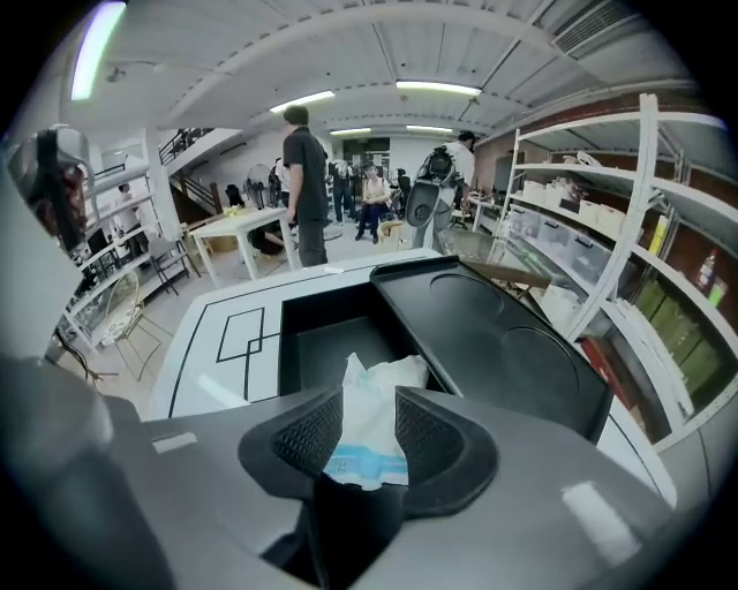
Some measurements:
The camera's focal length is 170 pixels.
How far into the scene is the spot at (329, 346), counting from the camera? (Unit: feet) 0.7 feet
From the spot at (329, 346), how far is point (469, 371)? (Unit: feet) 0.5 feet
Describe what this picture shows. A gripper holds a crumpled white and blue packet over a white surface with a black tray and a black recess, in a workshop-like room with shelves, tables and several people in the background.
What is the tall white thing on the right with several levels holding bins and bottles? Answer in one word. Shelf
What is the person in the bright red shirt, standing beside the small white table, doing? The person standing beside the small white table is wearing a dark shirt, not a bright red one, and is simply standing there.
